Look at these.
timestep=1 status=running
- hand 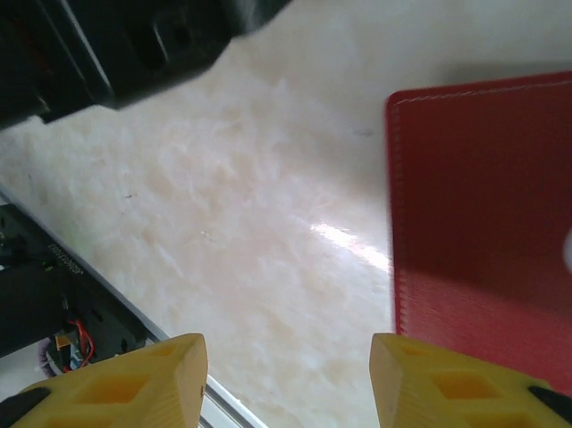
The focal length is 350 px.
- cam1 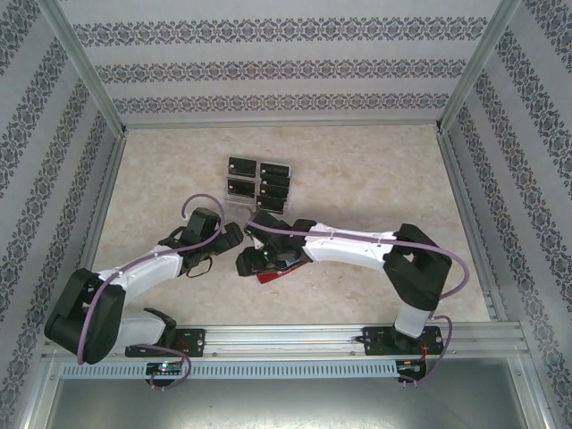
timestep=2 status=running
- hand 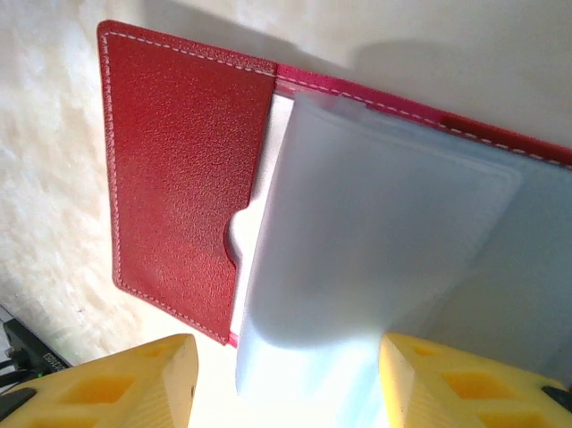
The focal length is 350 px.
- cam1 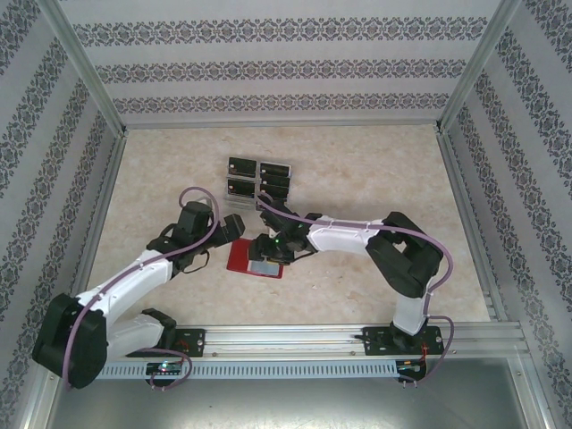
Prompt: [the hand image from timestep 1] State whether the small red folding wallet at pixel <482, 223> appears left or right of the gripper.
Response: right

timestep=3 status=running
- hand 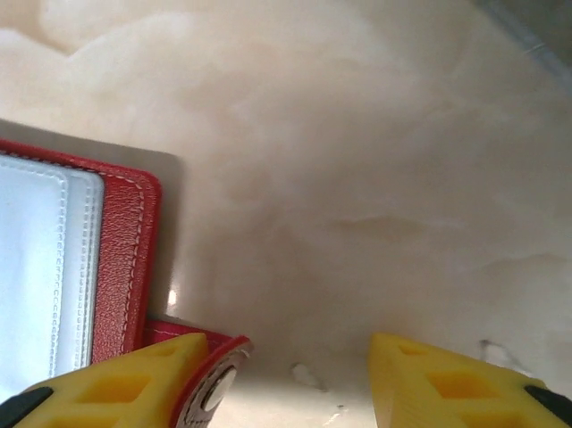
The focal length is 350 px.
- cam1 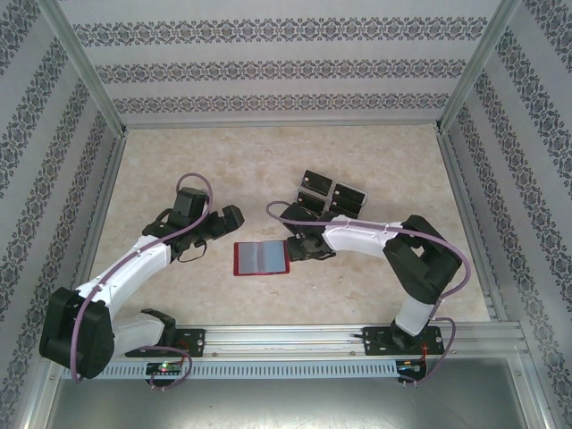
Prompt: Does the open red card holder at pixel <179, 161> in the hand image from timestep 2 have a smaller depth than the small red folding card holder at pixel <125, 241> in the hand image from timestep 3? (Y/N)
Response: N.

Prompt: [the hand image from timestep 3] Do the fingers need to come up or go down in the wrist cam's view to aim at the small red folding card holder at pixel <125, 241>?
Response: up

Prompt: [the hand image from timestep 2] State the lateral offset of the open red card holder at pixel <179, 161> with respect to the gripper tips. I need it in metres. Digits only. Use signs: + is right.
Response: -0.036

